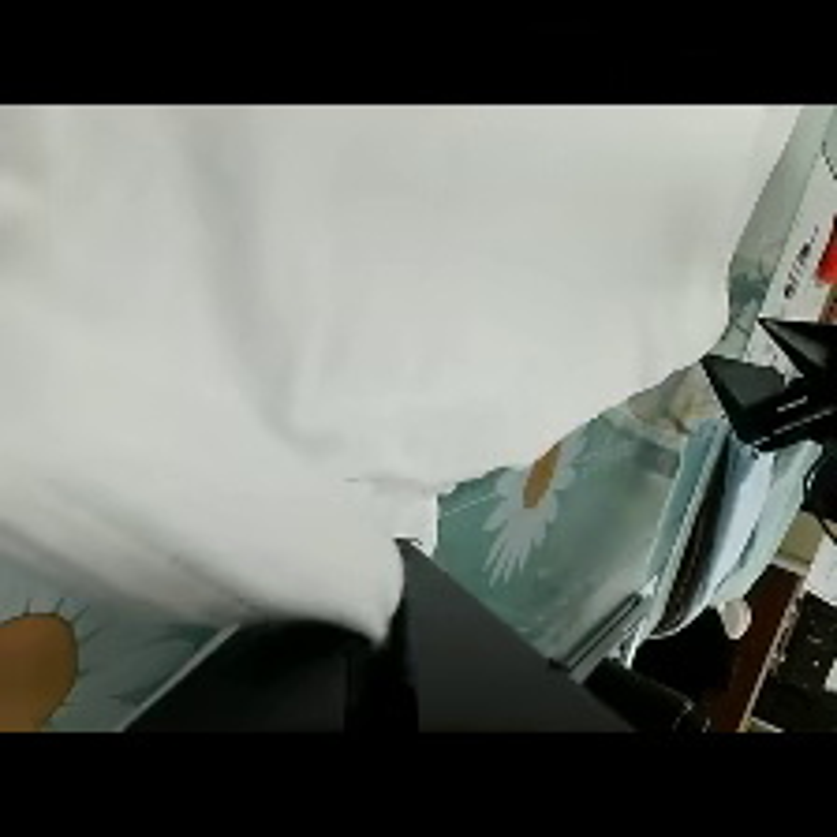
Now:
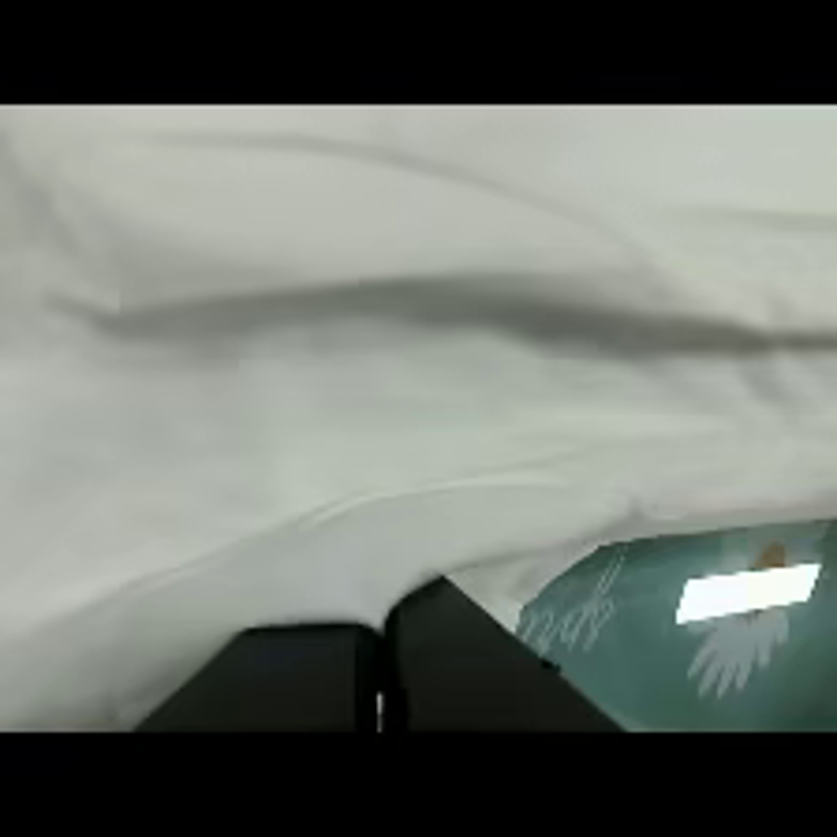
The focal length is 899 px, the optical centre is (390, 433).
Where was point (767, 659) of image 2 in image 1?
[544, 535]
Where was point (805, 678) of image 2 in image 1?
[568, 546]
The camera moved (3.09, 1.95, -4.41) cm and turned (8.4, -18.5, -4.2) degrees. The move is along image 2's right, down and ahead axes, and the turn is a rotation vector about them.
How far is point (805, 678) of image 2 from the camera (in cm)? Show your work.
Same point in image 1: (568, 546)
Lens distortion: small
Corrected for the turn = (568, 546) rotated by (-8.4, 18.5, 4.2) degrees = (899, 736)
Disparity in x = 899 − 805 = 94 px
Pixels from centre = 899 − 390 = 509 px
Depth = (focal length × move right − pixels from centre × move ahead) ÷ disparity = (899 × 3.09 − 509 × (-4.41)) ÷ 94 = (2777.91 − (-2244.69)) ÷ 94 = 5022.6 ÷ 94 = 53.4 cm
